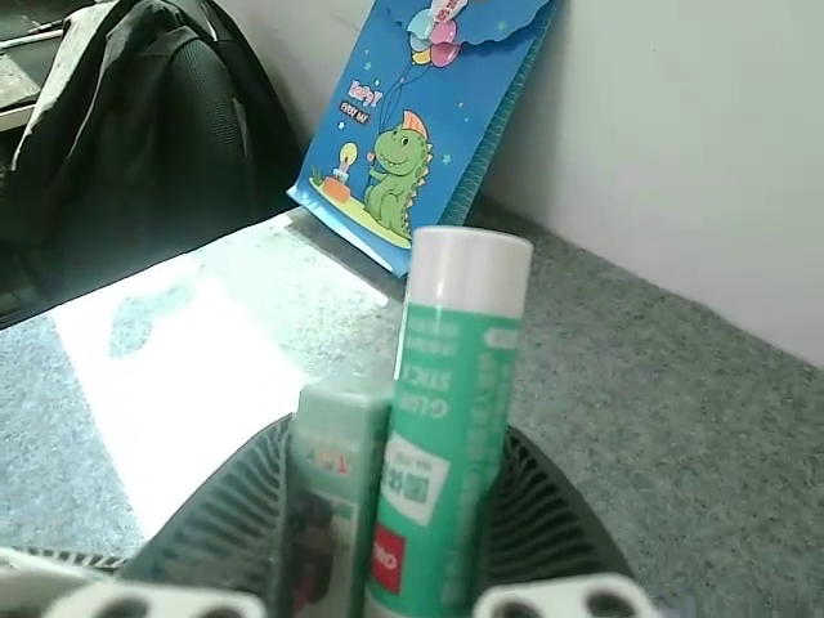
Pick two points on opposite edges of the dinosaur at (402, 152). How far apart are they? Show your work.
True span ≈ 10.2 cm
Opposite edges: (383, 225), (413, 113)
Apparent span = √((413 − 383)² + (225 − 113)²) = 116 px
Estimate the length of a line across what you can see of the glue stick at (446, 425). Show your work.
True span ≈ 2.0 cm
Opposite edges: (390, 418), (503, 434)
Apparent span = √((503 − 390)² + (434 − 418)²) = 114 px
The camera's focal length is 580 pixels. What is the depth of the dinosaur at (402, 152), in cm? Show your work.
Distance = focal length × true span / apparent span = 580 × 10.2 / 116 = 51.0 cm
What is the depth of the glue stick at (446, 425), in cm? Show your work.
Distance = focal length × true span / apparent span = 580 × 2.0 / 114 = 10.2 cm
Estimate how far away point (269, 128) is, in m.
0.794
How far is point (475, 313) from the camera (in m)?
0.094
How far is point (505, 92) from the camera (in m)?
0.465
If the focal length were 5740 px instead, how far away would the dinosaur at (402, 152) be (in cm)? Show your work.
Distance = focal length × true span / apparent span = 5740 × 10.2 / 116 = 504.7 cm
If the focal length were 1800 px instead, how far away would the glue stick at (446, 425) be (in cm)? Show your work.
Distance = focal length × true span / apparent span = 1800 × 2.0 / 114 = 31.6 cm
